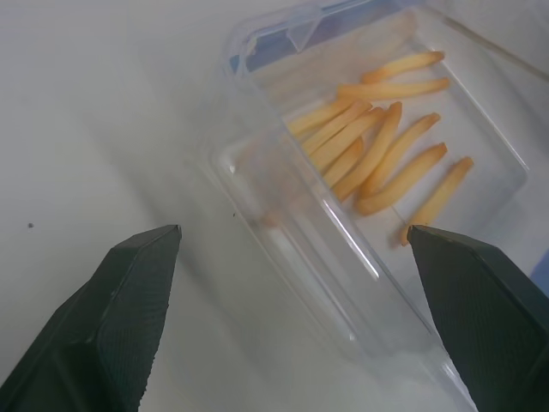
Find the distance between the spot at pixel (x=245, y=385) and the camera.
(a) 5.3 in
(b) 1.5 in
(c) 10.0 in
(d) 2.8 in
(a) 5.3 in
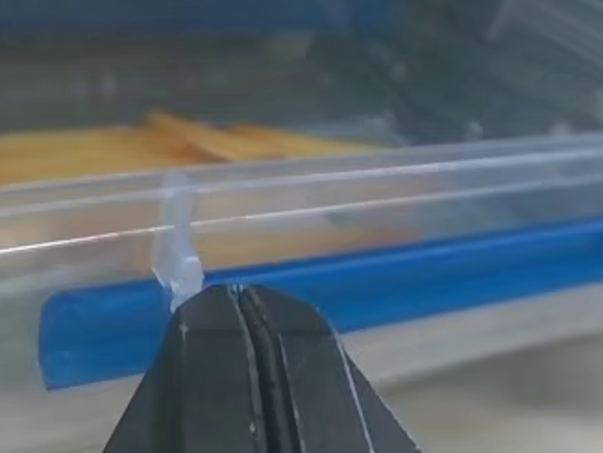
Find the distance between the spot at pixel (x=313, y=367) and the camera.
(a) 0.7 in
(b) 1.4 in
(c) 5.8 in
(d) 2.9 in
(d) 2.9 in
